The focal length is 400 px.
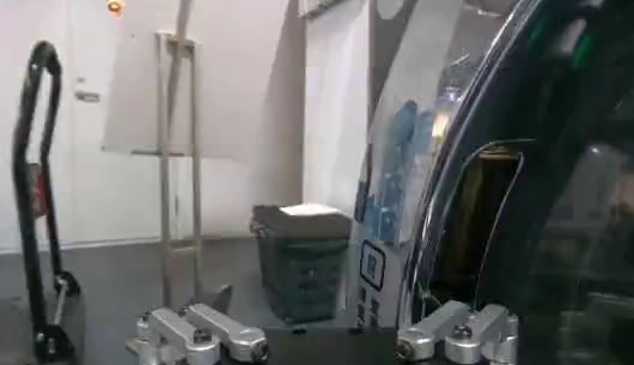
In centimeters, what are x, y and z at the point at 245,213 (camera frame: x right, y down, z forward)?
(-60.0, 26.2, 330.1)

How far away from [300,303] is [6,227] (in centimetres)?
250.2

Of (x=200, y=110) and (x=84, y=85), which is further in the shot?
(x=84, y=85)

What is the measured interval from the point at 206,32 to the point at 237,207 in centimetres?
200.8

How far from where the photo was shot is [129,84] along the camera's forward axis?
4.230 ft

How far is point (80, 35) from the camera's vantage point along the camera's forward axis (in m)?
2.908

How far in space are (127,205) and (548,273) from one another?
3.308 metres

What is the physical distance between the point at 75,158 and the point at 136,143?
193.7cm

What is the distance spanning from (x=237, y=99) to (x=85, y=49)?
6.768 ft

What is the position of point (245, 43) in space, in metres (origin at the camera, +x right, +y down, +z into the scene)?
(-0.276, -0.533, 1.538)

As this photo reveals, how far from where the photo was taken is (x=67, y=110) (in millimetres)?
2862

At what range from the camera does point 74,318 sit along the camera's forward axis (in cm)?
107.2

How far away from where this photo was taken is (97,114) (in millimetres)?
2971

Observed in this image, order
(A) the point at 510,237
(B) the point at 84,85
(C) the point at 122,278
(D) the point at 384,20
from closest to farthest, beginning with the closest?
(A) the point at 510,237, (D) the point at 384,20, (C) the point at 122,278, (B) the point at 84,85

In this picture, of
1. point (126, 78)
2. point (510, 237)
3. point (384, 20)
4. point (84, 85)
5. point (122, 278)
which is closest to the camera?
point (510, 237)

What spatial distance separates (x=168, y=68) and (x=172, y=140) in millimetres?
253

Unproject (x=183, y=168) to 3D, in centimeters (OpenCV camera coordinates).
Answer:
(-104.8, -11.1, 307.4)

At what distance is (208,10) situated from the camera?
1407mm

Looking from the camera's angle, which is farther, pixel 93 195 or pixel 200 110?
pixel 93 195

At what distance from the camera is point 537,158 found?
18.0 cm

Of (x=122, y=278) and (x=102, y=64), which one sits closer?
(x=122, y=278)

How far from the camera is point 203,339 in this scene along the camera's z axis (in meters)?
0.138

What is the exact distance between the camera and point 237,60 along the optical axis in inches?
60.51
